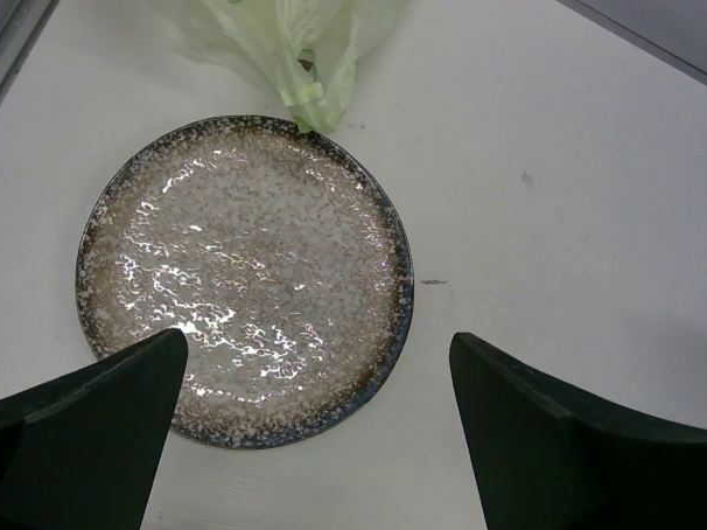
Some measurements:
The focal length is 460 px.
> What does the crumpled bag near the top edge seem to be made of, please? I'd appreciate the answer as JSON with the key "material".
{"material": "thin plastic"}
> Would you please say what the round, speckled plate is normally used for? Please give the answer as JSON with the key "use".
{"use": "serving or holding food"}
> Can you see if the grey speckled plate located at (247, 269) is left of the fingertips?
yes
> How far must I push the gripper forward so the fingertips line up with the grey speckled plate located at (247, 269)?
17.4 cm
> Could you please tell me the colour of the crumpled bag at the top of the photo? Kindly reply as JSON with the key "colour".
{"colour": "light green"}
